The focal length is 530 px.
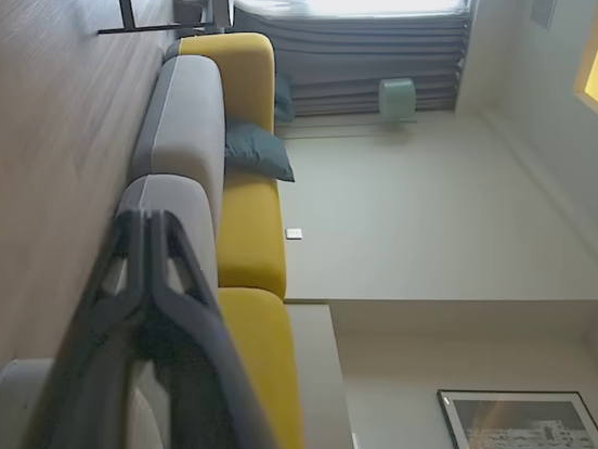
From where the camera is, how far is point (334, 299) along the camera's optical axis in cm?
246.8

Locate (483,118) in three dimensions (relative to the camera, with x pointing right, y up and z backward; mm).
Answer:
(1171, 707, -3760)

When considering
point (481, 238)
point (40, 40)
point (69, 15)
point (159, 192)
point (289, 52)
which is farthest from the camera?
point (289, 52)

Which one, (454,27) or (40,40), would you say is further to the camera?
(454,27)

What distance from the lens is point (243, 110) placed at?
278.8 cm

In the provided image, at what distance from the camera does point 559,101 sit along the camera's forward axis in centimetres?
314.9

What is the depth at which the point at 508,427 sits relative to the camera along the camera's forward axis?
241.0 cm

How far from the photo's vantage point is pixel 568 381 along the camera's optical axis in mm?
2620

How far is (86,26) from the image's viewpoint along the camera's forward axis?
4.696ft

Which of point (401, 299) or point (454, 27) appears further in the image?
point (454, 27)

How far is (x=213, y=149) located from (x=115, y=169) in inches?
17.66

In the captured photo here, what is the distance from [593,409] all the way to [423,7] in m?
2.269

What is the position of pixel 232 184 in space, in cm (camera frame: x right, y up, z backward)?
(-32.1, 19.3, -256.6)

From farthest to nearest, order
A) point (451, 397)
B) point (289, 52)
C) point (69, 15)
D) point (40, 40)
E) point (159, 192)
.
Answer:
1. point (289, 52)
2. point (451, 397)
3. point (159, 192)
4. point (69, 15)
5. point (40, 40)

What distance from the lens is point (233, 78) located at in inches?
106.32

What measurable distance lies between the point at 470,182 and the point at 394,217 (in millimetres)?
559

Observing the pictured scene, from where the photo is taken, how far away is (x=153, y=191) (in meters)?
1.731

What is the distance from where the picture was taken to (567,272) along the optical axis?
2755 millimetres

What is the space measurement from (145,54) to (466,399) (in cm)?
198.7

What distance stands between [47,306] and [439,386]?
1.817 m

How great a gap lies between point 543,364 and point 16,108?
2.461 metres

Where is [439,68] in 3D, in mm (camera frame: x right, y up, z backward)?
(875, 1005, -3579)

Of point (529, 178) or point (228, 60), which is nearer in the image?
point (228, 60)
